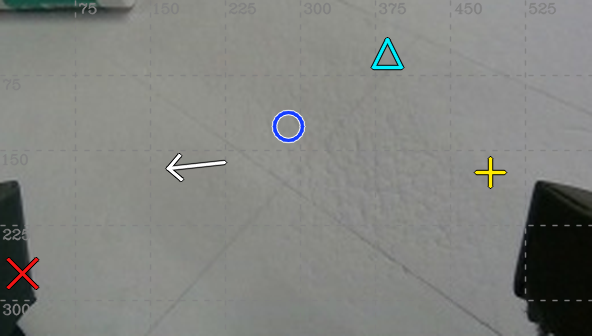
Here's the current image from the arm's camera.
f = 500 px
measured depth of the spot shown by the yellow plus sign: 19.5 cm.
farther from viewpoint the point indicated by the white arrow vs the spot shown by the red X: The point indicated by the white arrow.
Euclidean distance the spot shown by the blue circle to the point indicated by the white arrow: 5.4 cm.
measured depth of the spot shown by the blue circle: 21.1 cm.
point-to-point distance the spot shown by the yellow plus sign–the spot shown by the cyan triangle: 6.8 cm.
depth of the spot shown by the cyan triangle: 22.6 cm.
